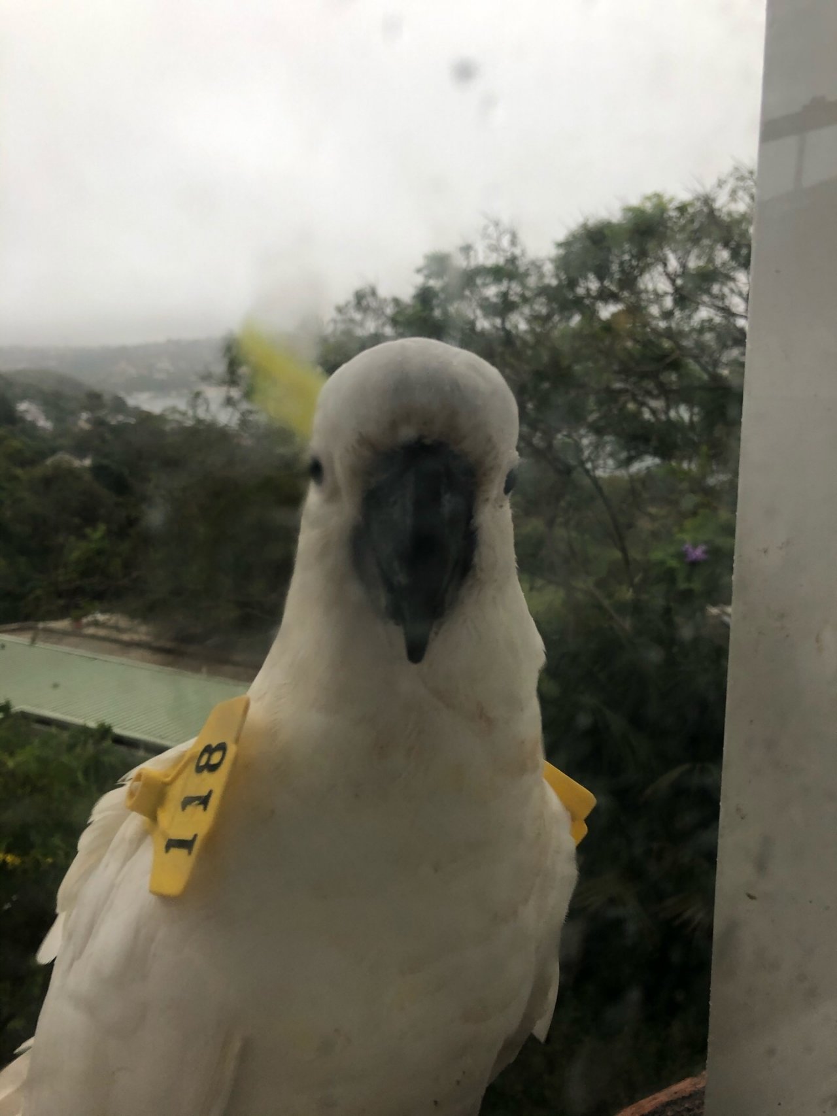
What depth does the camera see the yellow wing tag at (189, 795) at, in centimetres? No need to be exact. roughly 21 cm
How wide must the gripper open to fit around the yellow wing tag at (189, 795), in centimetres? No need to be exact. roughly 2 cm
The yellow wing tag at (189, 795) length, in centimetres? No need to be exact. roughly 5 cm
